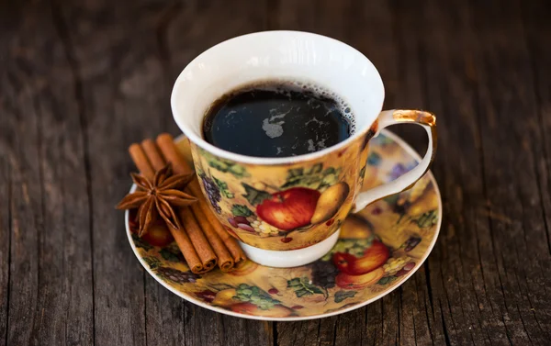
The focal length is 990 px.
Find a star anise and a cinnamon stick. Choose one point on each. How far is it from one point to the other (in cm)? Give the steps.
Star anise: pixel (158, 198), depth ≈ 45.7 cm
Cinnamon stick: pixel (185, 214), depth ≈ 46.1 cm
Gap across the image ≈ 1.4 cm
Depth gap = 46.1 − 45.7 = 0.4 cm
Total distance = √(gap across the image² + depth gap²) = √(1.4² + 0.4²) = 1.5 cm
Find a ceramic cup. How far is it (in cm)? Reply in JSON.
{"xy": [294, 184], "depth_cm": 40.2}
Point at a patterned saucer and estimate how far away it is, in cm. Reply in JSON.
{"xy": [330, 276], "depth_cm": 43.8}
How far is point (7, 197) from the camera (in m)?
0.503
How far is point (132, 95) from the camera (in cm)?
56.3
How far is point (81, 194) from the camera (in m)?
0.505
